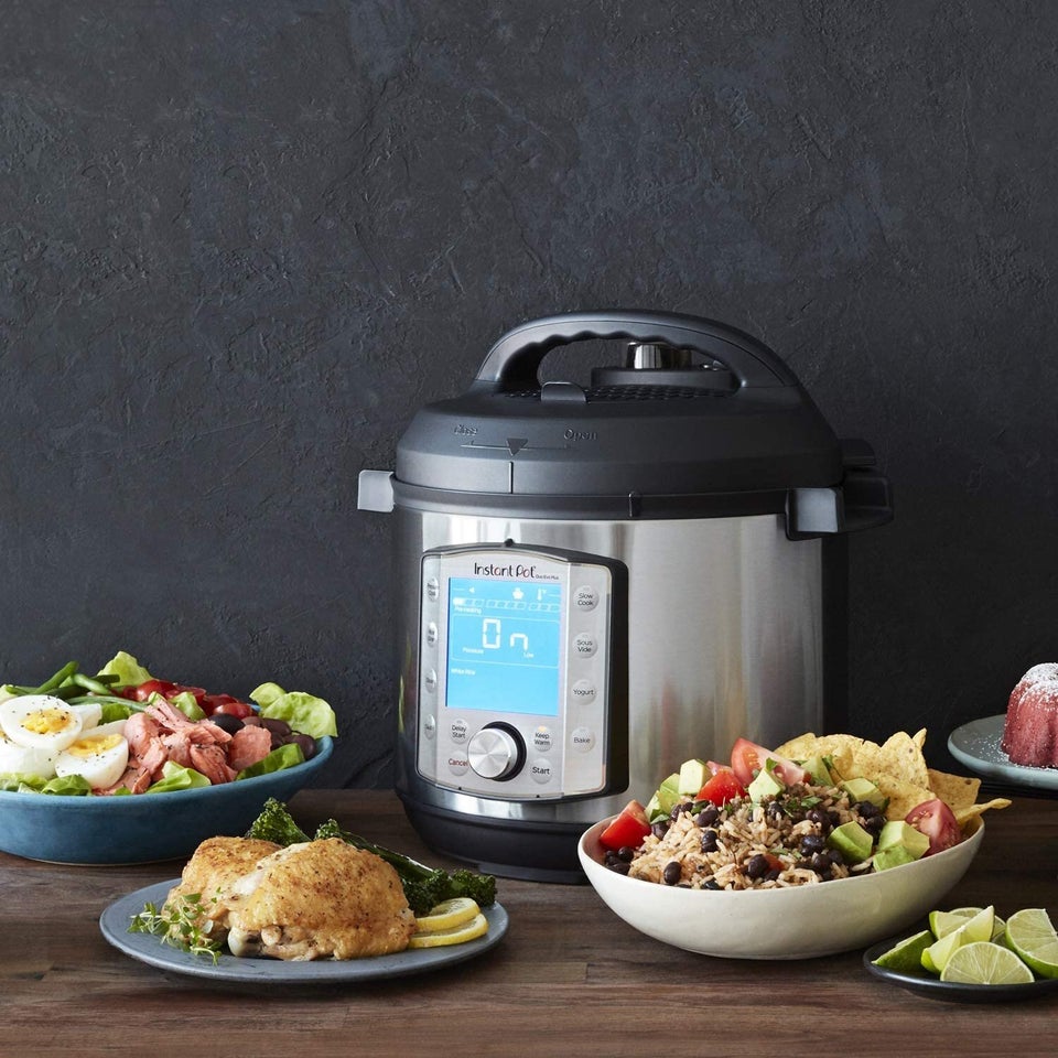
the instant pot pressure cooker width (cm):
29.9
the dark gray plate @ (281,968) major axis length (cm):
19.9
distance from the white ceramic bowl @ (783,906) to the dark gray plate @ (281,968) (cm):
25.9
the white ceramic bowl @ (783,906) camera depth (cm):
116.6
